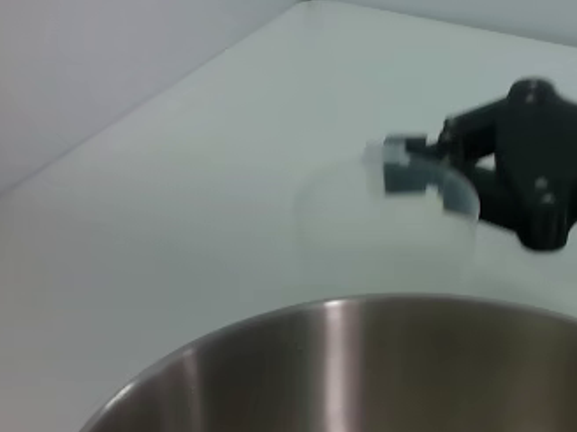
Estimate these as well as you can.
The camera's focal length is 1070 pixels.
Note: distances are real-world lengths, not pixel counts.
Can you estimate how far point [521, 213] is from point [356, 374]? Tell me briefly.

Straight-line distance, point [356, 374] to point [521, 213]: 10.5 cm.

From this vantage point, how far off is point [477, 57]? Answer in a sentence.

Along the camera's viewing axis, point [477, 57] is 78.3 cm out.

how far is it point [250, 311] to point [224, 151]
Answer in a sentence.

A straight line from point [250, 311] to point [224, 151] would be 16.3 cm long.

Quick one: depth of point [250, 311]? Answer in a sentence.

The picture puts point [250, 311] at a depth of 50.6 cm.

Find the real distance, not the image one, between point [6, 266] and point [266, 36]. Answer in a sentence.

The estimated distance from point [266, 36] to point [6, 266] is 33.9 cm.

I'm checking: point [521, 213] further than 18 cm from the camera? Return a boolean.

True

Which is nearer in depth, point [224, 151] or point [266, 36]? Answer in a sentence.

Between point [224, 151] and point [266, 36], the one that comes first in depth is point [224, 151].

